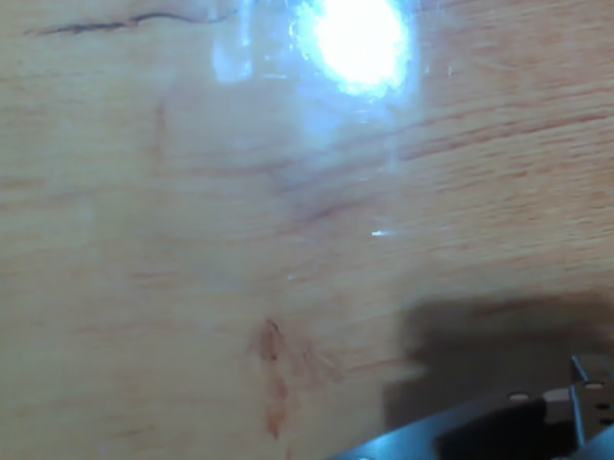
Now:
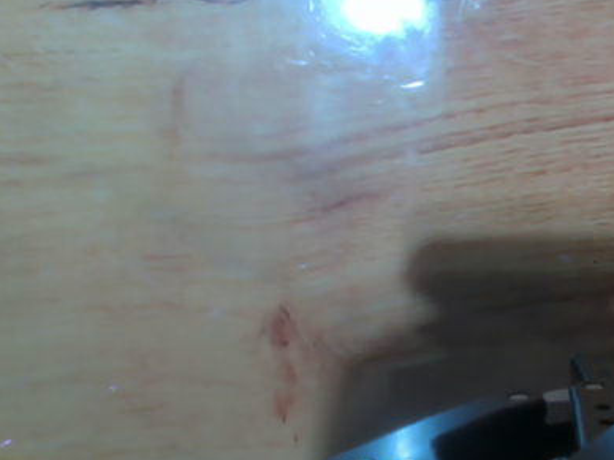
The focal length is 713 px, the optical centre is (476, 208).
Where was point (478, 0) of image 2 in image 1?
[451, 11]
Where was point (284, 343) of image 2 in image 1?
[273, 357]
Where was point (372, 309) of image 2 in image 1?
[361, 317]
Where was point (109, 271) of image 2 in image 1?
[96, 291]
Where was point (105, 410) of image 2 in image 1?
[93, 434]
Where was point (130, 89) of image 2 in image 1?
[114, 109]
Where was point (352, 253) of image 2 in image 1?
[338, 263]
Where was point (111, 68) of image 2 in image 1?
[95, 90]
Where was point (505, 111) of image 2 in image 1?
[483, 116]
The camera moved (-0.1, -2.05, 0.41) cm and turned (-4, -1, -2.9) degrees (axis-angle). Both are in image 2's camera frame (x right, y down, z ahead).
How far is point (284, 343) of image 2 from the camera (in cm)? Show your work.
Same point in image 1: (273, 357)
Lens distortion: small
Without the rotation = (273, 357) rotated by (4, 1, 2.9) degrees = (283, 295)
Parallax in y = 295 − 343 = -48 px
Pixels from centre = 295 − 208 = 87 px
Depth = (focal length × move down − pixels from centre × move ahead) ÷ parallax = (713 × (-2.05) − 87 × 0.41) ÷ (-48) = (-1461.65 − 35.67) ÷ (-48) = -1497.32 ÷ (-48) = 31.2 cm
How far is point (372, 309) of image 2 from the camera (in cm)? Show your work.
Same point in image 1: (361, 317)
Lens distortion: small
Without the rotation = (361, 317) rotated by (4, 1, 2.9) degrees = (371, 261)
Parallax in y = 261 − 309 = -48 px
Pixels from centre = 261 − 208 = 53 px
Depth = (focal length × move down − pixels from centre × move ahead) ÷ parallax = (713 × (-2.05) − 53 × 0.41) ÷ (-48) = (-1461.65 − 21.73) ÷ (-48) = -1483.38 ÷ (-48) = 30.9 cm
